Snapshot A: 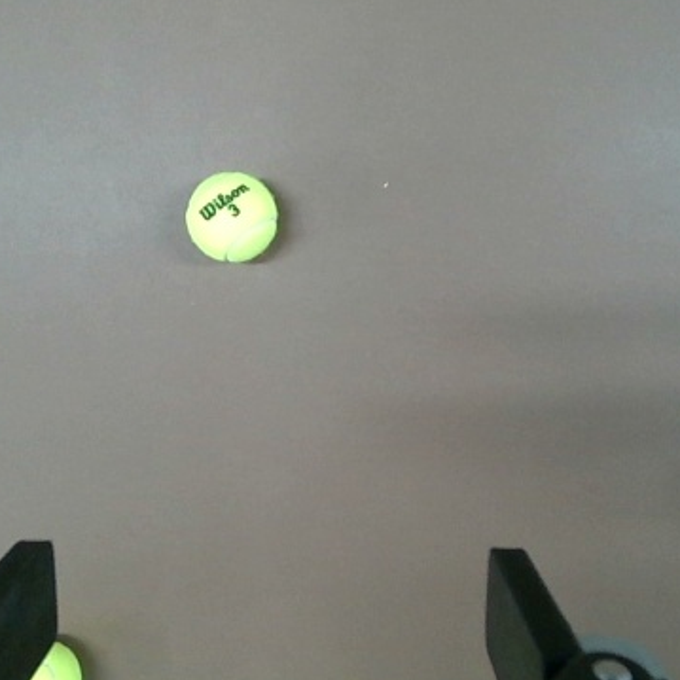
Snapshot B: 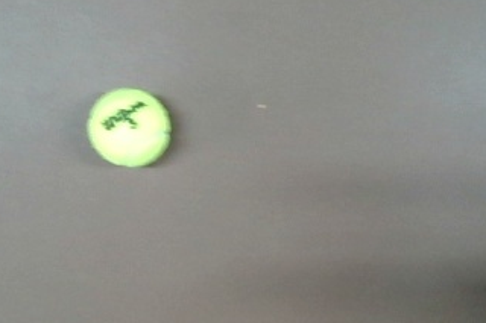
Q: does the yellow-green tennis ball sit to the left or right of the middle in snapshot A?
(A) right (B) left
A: (B) left
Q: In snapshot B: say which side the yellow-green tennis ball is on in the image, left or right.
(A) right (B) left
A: (B) left
